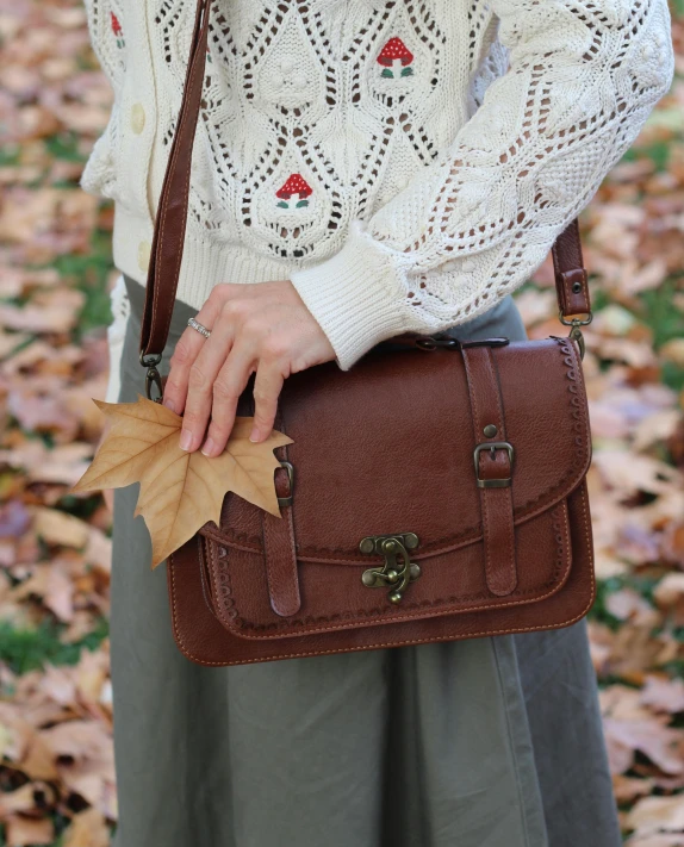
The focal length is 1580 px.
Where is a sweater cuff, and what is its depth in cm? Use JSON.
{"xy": [353, 297], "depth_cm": 95.9}
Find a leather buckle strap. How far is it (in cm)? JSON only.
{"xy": [492, 467], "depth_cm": 99.9}
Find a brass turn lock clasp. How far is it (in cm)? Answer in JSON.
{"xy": [392, 564], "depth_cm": 100.1}
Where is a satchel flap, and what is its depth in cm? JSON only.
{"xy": [416, 448], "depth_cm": 100.0}
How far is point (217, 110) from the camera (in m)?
1.017
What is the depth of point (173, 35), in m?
1.003
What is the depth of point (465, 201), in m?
0.959
